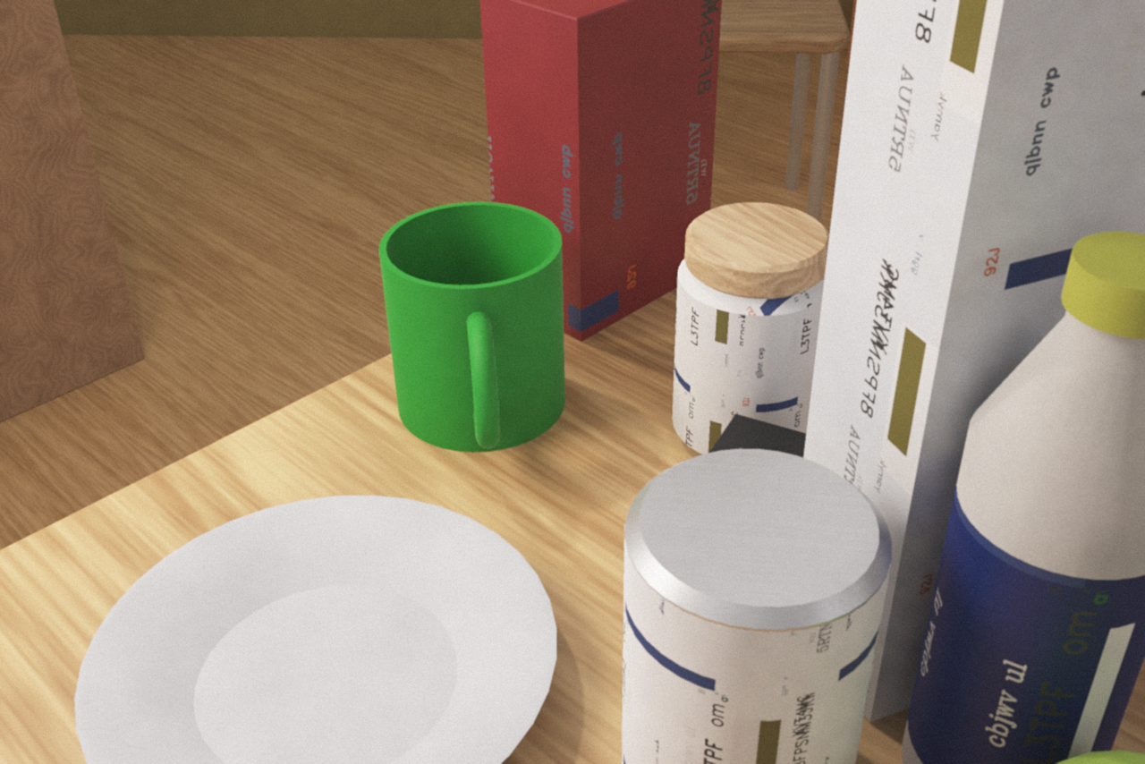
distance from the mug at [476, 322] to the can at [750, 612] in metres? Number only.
0.217
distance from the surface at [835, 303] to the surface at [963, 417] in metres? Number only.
0.053
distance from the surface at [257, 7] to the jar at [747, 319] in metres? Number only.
3.202
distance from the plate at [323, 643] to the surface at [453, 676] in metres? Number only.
0.052
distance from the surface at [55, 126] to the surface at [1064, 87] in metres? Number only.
1.774
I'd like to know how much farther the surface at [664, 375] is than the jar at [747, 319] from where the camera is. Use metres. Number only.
0.108
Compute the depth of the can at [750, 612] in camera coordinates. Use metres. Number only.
0.314
